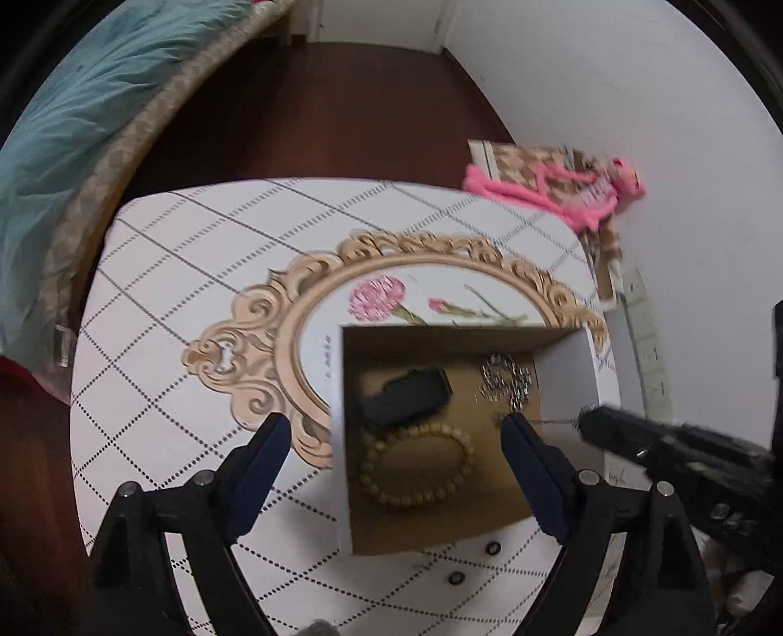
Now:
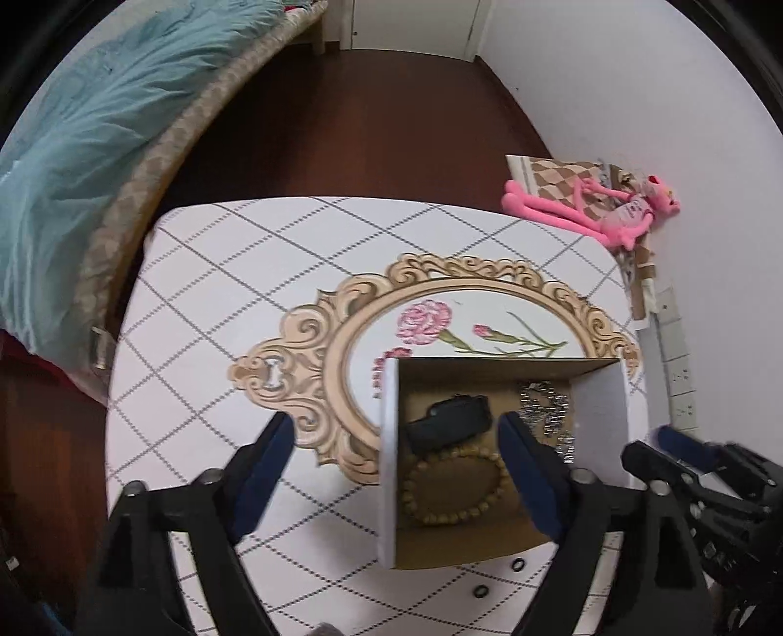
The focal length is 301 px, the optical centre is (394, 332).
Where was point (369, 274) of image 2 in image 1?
[320, 252]
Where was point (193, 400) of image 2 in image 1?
[148, 388]
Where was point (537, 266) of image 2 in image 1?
[496, 242]
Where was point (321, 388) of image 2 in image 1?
[273, 369]
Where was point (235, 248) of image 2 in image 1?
[189, 234]
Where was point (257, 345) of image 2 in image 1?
[209, 328]
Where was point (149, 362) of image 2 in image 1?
[106, 353]
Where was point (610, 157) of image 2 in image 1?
[573, 142]
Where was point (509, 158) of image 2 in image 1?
[471, 144]
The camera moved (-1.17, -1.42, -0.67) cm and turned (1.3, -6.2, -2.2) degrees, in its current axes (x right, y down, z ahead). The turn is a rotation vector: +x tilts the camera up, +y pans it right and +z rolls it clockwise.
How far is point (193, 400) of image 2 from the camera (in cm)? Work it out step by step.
Match in image 1: (148, 388)
Lens distortion: too large to triangulate
Estimated depth: about 20.4 cm
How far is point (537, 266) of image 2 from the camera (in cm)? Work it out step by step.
Match in image 1: (496, 242)
Lens distortion: too large to triangulate
Estimated depth: about 28.3 cm
